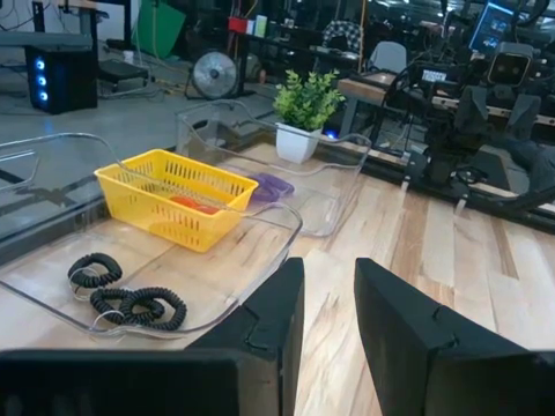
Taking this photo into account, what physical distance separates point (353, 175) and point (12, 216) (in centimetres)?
53.6

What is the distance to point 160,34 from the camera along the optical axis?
4723mm

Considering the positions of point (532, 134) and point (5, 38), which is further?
point (5, 38)

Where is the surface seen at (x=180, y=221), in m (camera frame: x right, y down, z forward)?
(-0.101, 0.014, 0.399)

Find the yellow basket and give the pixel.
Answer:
(186,200)

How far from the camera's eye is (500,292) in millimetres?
445

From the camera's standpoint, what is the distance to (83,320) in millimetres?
308

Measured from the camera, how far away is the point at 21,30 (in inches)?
130.10

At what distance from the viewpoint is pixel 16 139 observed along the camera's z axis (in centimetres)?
259.7

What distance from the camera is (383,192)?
26.54 inches

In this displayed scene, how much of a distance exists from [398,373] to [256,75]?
195.88 inches

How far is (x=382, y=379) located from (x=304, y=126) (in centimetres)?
62.8

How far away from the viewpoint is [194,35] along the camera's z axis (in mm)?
4716

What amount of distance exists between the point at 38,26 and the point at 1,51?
1.247ft

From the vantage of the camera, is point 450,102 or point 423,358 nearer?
point 423,358

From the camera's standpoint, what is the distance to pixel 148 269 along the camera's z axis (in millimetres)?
376

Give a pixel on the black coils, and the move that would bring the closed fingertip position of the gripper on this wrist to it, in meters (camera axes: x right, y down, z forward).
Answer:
[125, 297], offset (-0.143, 0.055, 0.210)

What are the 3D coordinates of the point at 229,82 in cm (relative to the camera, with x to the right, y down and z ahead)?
(-49.5, -130.7, 394.1)

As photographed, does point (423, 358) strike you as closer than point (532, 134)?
Yes
